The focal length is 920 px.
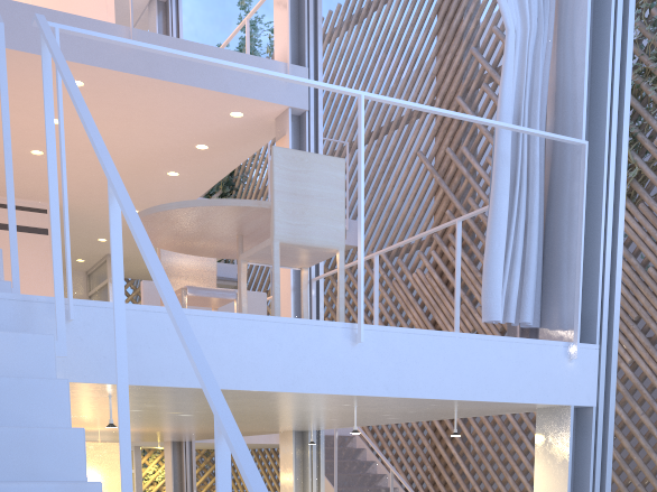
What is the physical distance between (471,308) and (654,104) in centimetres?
142

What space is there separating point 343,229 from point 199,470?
5860 millimetres

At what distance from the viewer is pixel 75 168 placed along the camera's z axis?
5298mm

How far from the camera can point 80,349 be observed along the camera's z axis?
6.53ft

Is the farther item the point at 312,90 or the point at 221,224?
the point at 312,90

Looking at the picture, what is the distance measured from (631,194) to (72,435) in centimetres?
380

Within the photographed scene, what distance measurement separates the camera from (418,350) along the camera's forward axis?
2351 mm

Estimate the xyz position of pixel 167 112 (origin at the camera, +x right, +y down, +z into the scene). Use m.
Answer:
(-0.68, -0.51, 4.55)

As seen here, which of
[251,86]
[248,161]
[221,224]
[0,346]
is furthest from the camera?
[248,161]

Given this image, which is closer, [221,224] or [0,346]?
[0,346]

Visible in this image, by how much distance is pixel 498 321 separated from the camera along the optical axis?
2.61 metres

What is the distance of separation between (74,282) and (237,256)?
15.9 feet

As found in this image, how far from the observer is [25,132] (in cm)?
481

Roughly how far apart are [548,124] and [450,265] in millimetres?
3258

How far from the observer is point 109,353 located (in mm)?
2014

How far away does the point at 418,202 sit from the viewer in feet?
20.9

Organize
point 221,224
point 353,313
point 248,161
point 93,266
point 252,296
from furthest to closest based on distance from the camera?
point 248,161 > point 93,266 > point 353,313 > point 252,296 > point 221,224

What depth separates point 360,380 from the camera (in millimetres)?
2264

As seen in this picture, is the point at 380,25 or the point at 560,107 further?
the point at 380,25

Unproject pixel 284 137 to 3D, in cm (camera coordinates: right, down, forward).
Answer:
(-19, -42, 448)

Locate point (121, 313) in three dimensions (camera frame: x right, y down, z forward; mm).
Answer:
(-313, 98, 1488)

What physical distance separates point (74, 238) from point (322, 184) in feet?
14.9

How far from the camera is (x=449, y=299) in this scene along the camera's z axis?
5.87 m
